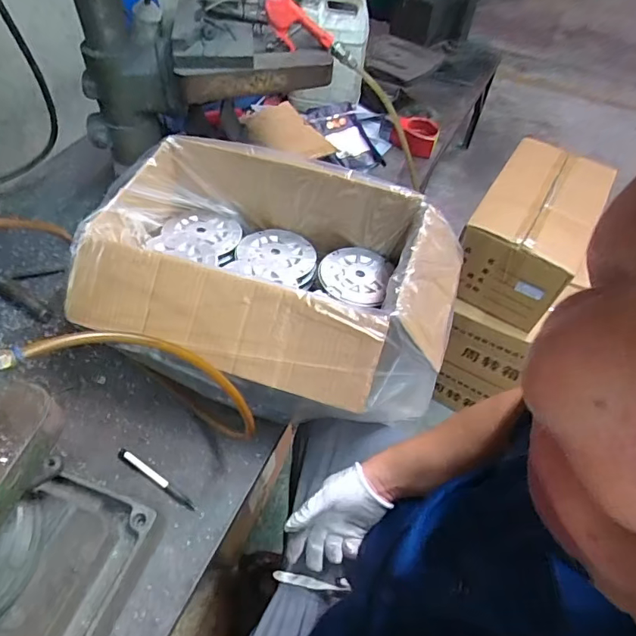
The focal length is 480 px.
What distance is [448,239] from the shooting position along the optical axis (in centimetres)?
72.0

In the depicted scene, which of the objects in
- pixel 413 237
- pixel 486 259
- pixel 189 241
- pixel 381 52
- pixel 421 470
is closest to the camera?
pixel 421 470

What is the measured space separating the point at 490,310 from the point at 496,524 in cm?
89.3

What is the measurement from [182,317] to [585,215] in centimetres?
88.5

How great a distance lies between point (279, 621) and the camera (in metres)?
0.572

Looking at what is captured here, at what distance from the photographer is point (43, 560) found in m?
0.543

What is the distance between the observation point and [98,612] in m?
0.534

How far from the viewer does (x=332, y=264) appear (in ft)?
2.637

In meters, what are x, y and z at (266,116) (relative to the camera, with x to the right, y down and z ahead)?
(-0.113, -0.446, 1.058)

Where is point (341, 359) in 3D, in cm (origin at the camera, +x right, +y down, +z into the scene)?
(2.9, 5.2, 59.9)

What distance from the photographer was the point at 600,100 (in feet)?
7.431

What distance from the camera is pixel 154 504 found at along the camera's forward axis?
645 millimetres

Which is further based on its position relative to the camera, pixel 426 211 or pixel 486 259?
pixel 486 259

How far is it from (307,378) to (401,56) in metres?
1.154

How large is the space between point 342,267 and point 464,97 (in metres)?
1.274

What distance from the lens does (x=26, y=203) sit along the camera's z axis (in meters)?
1.009

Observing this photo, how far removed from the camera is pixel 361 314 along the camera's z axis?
59.1 centimetres

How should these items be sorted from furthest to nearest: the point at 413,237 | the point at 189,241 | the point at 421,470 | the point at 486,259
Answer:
the point at 486,259 > the point at 189,241 > the point at 413,237 > the point at 421,470

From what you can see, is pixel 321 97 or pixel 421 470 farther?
pixel 321 97

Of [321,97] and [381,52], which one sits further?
[381,52]

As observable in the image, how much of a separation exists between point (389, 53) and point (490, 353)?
893 mm

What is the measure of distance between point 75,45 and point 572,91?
2.226 meters

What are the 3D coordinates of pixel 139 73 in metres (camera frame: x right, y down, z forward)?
(-0.300, -0.411, 0.805)
